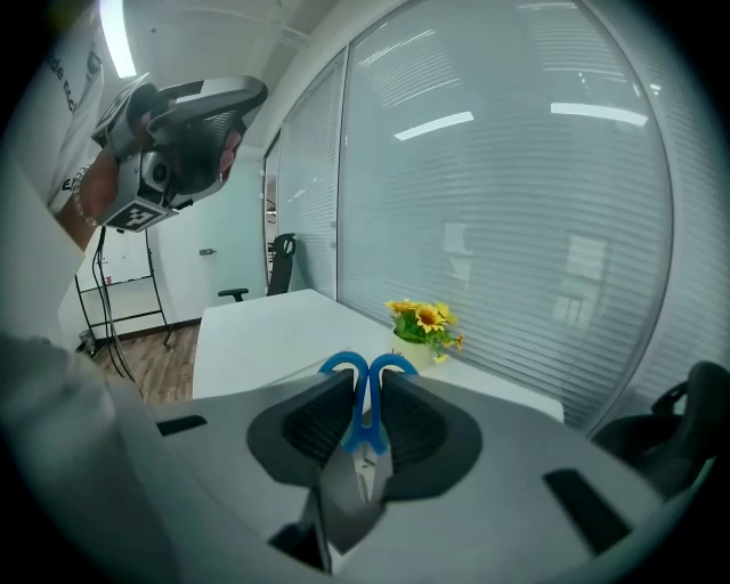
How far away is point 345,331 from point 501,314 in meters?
0.474

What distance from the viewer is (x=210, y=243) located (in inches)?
66.07

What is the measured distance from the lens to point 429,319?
1.296 feet

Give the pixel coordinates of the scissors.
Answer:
(363, 446)

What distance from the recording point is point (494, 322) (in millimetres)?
382

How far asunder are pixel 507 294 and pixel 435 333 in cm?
20.5

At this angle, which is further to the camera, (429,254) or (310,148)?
(310,148)

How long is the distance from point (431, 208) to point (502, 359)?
0.460 metres

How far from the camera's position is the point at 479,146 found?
0.305 m

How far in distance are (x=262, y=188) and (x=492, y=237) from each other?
257.3 centimetres

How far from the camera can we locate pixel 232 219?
1.777 m

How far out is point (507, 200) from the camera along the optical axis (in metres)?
0.300

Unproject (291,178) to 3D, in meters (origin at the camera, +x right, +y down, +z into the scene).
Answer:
(-0.555, -0.819, 1.090)

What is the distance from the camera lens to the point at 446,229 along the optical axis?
1.415ft

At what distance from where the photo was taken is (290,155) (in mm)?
1075

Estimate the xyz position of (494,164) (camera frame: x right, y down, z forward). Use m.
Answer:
(0.296, -0.290, 0.295)

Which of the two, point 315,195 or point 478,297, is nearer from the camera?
point 478,297

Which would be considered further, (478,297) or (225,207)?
(225,207)
